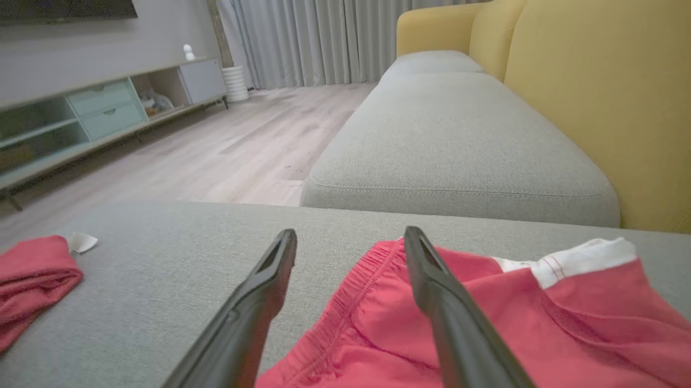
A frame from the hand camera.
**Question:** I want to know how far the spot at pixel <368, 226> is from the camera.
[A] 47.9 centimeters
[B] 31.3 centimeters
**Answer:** [B] 31.3 centimeters

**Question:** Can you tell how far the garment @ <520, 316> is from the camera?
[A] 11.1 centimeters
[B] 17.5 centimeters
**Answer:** [B] 17.5 centimeters

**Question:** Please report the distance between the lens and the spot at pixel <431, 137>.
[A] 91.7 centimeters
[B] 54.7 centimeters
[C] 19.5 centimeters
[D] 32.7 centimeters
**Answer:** [B] 54.7 centimeters

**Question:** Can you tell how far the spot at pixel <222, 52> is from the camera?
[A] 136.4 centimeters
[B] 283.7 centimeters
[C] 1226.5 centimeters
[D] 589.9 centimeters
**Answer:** [B] 283.7 centimeters

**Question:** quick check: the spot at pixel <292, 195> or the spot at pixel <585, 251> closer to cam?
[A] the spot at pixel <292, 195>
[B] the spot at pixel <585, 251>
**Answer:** [B] the spot at pixel <585, 251>

